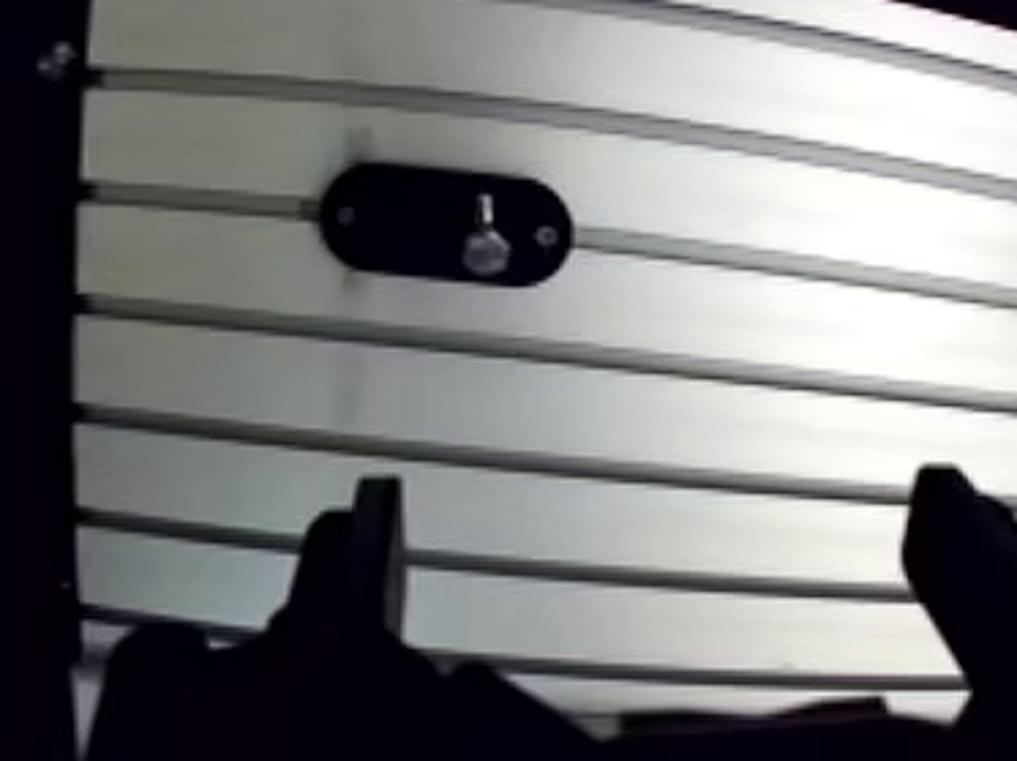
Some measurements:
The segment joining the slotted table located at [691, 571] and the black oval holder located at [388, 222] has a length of 0.21 m.
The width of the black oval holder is 0.05 m.
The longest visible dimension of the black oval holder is 0.11 m.
